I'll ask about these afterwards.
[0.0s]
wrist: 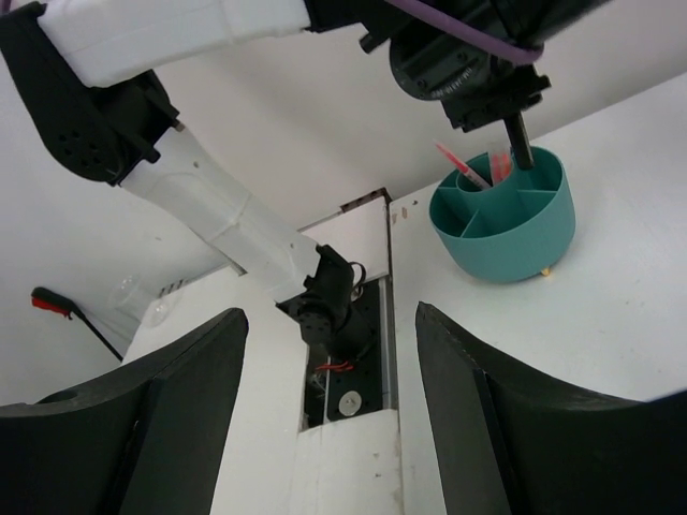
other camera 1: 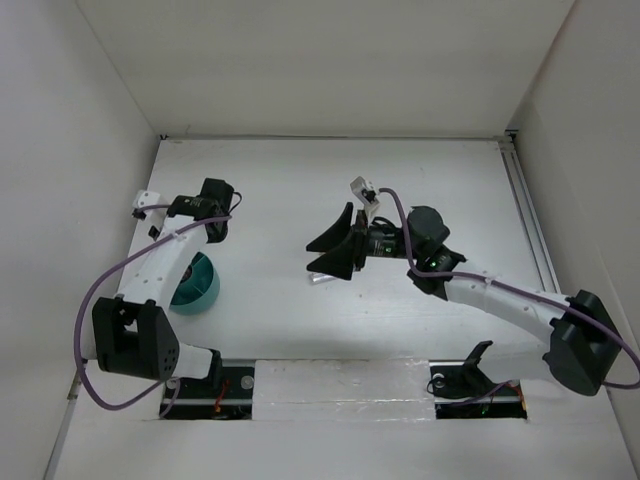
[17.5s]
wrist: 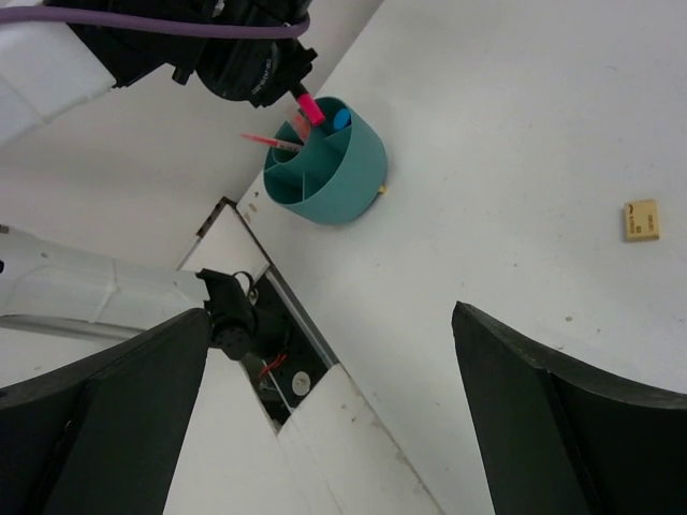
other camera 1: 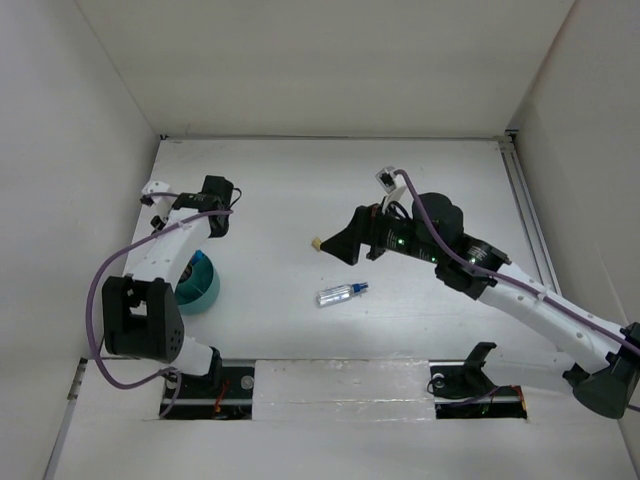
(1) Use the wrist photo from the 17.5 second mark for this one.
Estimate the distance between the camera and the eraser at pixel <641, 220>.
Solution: The distance between the lens and the eraser at pixel <641, 220> is 34.8 cm.
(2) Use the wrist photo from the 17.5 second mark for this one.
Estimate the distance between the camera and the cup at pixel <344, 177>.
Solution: The z-distance from the camera to the cup at pixel <344, 177> is 48.0 cm.
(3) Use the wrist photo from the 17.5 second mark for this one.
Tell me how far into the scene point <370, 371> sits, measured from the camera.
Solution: Point <370, 371> is at a depth of 48.2 cm.
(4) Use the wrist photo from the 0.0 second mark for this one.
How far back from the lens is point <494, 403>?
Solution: The camera's distance to point <494, 403> comes out to 7.1 cm.
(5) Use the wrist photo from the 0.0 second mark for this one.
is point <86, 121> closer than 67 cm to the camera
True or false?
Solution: True.
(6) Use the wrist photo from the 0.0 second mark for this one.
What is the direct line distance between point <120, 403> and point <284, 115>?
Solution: In the real scene, point <120, 403> and point <284, 115> are separated by 66.1 cm, point to point.
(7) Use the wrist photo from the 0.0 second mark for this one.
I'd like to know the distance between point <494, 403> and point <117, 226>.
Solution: The distance of point <494, 403> from point <117, 226> is about 96.0 cm.
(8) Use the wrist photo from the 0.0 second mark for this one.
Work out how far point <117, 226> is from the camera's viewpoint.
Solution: Point <117, 226> lies at roughly 88.3 cm from the camera.
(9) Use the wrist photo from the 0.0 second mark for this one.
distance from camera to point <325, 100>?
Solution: Judging by eye, point <325, 100> is 65.5 cm from the camera.
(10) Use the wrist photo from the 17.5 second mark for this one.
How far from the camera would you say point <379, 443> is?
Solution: The camera is separated from point <379, 443> by 44.8 cm.
